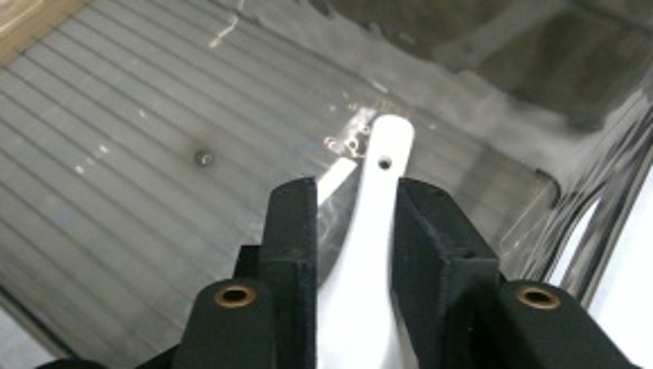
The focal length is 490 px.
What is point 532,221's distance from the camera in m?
0.19

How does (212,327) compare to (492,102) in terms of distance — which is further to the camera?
(492,102)

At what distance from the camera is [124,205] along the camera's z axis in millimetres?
190

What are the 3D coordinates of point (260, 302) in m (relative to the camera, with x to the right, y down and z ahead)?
(-0.009, 0.017, 0.069)

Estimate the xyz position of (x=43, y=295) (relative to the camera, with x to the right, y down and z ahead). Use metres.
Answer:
(-0.101, 0.040, 0.171)

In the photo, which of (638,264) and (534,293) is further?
(638,264)

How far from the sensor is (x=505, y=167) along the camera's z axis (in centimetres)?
20.3

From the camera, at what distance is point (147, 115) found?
0.21 m

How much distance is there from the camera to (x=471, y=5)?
0.560 ft

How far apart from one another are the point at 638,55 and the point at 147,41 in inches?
7.86

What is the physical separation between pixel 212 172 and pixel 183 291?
0.05 meters

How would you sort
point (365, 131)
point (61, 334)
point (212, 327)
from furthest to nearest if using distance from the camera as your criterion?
1. point (365, 131)
2. point (61, 334)
3. point (212, 327)

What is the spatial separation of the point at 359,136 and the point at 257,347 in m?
0.15

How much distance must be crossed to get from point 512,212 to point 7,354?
0.19 m

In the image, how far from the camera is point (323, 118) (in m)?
0.21

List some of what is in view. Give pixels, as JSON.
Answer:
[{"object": "spoon handle", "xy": [374, 199]}]

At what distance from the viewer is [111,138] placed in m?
0.20

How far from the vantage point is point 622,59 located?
15.0 cm
